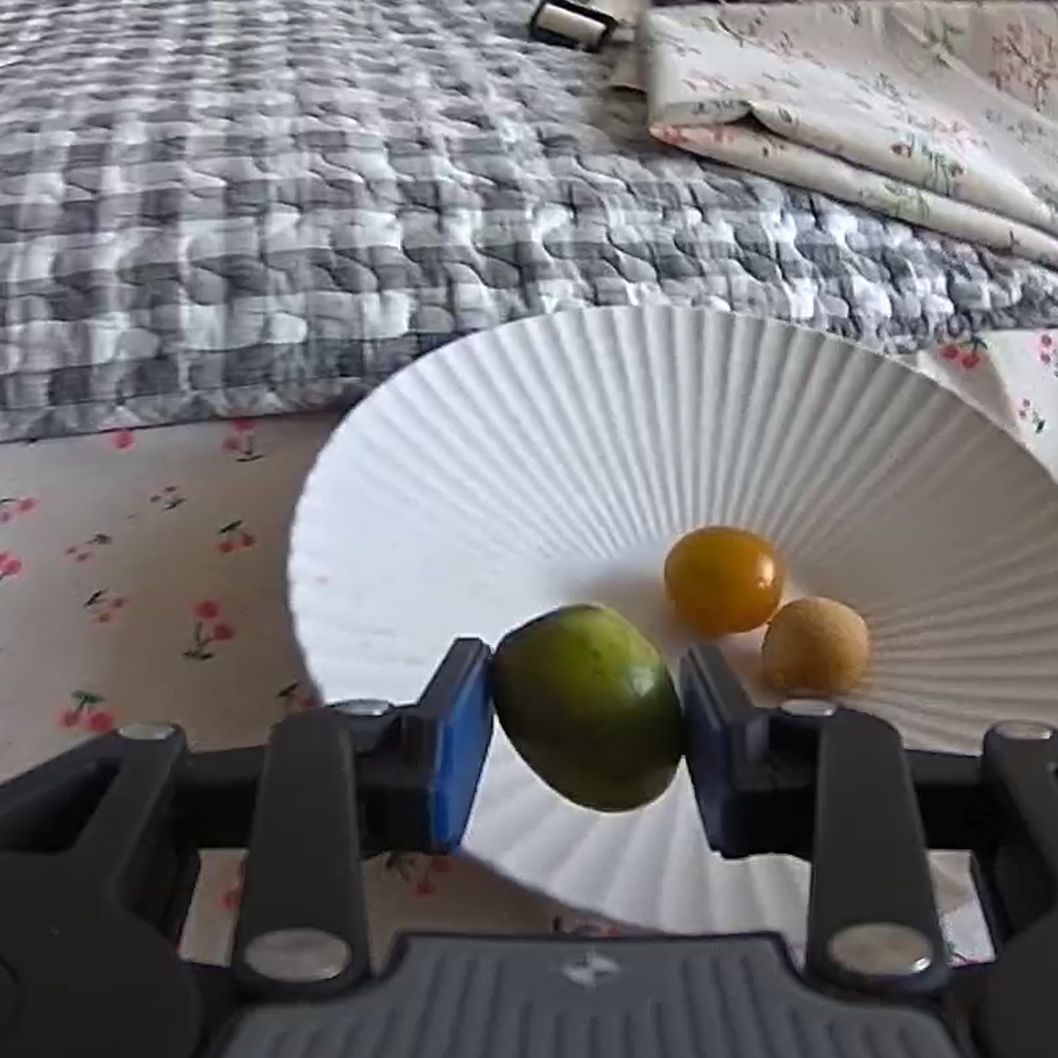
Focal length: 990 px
With fingers that open to 6 cm, is the green fruit at [585, 707] too wide for the gripper to close around it? (yes/no)

No

What vertical direction in the picture is the white bowl at [932, 391] from the green fruit at [585, 707], up or down?

Up

To be centred horizontally in the shot, must the white bowl at [932, 391] move to the right or to the left?

Left

